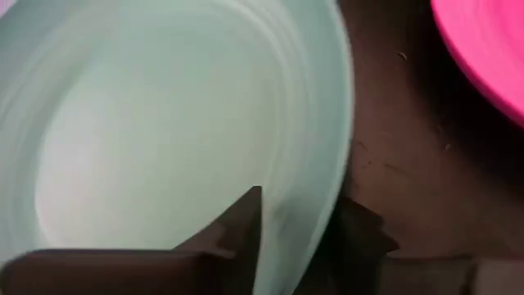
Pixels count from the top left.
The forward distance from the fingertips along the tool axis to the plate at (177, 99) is 63 mm.
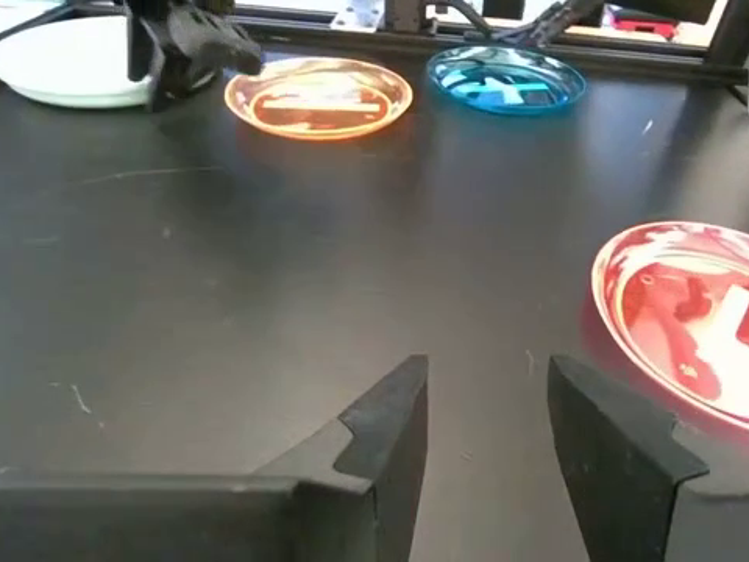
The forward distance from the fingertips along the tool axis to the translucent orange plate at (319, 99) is 377 mm.
